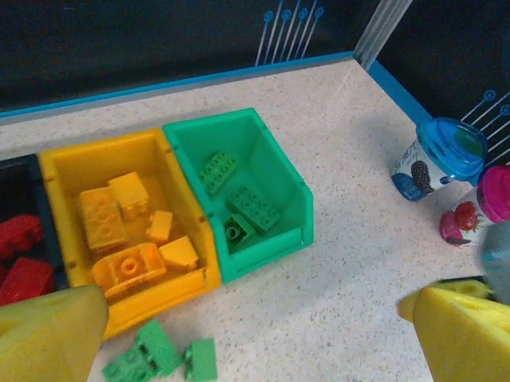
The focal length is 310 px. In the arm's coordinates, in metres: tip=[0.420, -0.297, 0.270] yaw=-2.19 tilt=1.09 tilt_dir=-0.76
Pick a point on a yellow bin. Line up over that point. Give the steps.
Yellow bin: pixel (76, 169)
Where the gripper would land: (198, 362)
Offset right in the picture: about -0.145 m
Offset up in the picture: about 0.172 m
Picture right, in the arm's axes = (cos(yaw), sin(yaw)) = (cos(-2.19), sin(-2.19)) = (-0.580, -0.814)
Picture up, in the arm's axes = (-sin(yaw), cos(yaw)) = (0.814, -0.580)
Move = offset right * picture right + offset up * picture up = -0.145 * (-0.580, -0.814) + 0.172 * (0.814, -0.580) = (0.224, 0.018) m
Target = tip + move = (0.420, -0.297) + (0.224, 0.018) = (0.644, -0.279) m
Distance to move = sqrt(0.224^2 + 0.018^2) = 0.225 m
Lined up to begin with (within 0.02 m)? 0.225 >= 0.02, so no
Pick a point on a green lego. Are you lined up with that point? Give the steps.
Green lego: pixel (220, 167)
Where the gripper would land: (198, 362)
Offset right in the picture: about 0.007 m
Offset up in the picture: about 0.228 m
Picture right, in the arm's axes = (cos(yaw), sin(yaw)) = (cos(-2.19), sin(-2.19)) = (-0.580, -0.814)
Picture up, in the arm's axes = (-sin(yaw), cos(yaw)) = (0.814, -0.580)
Move = offset right * picture right + offset up * picture up = 0.007 * (-0.580, -0.814) + 0.228 * (0.814, -0.580) = (0.182, -0.138) m
Target = tip + move = (0.420, -0.297) + (0.182, -0.138) = (0.602, -0.435) m
Distance to move = sqrt(0.182^2 + (-0.138)^2) = 0.228 m
Lined up (within 0.02 m)? 0.228 >= 0.02, so no
